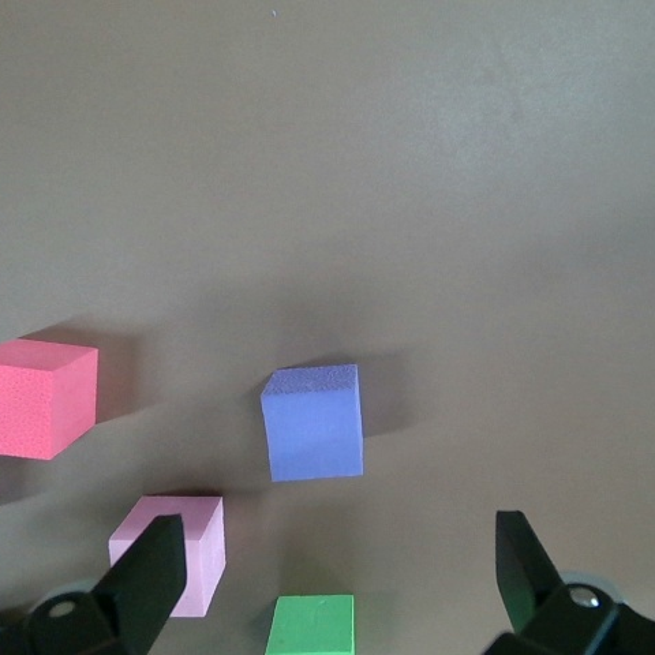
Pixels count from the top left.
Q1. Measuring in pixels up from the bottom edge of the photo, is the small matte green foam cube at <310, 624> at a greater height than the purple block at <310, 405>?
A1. No.

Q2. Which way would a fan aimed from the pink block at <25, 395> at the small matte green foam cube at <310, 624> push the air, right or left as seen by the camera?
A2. Right.

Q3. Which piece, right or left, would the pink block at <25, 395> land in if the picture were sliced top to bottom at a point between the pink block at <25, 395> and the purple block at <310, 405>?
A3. Left.

